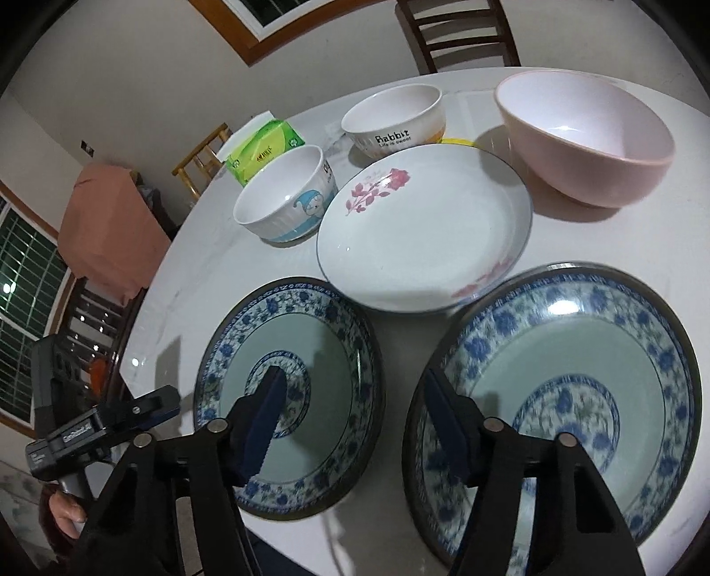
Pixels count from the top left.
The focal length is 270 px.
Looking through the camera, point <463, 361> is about 14.3 cm away.
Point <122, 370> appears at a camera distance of 42.0 cm.
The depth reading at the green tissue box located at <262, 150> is 39.1 cm.
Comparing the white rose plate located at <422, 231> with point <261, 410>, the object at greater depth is the white rose plate located at <422, 231>.
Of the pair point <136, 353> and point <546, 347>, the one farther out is point <136, 353>.
